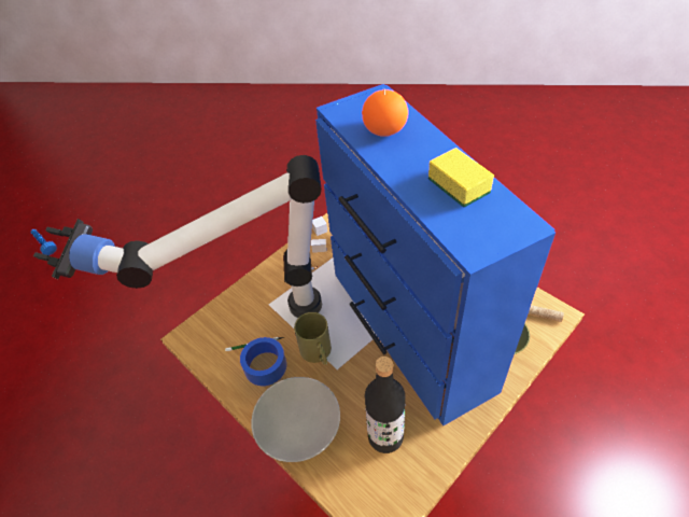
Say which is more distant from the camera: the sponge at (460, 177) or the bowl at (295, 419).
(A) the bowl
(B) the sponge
(A) the bowl
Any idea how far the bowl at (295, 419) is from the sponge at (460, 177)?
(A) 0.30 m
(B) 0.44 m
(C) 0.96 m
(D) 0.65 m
(D) 0.65 m
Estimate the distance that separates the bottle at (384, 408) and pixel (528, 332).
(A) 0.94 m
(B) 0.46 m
(B) 0.46 m
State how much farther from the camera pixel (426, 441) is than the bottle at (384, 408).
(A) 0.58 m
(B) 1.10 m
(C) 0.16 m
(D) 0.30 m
(C) 0.16 m
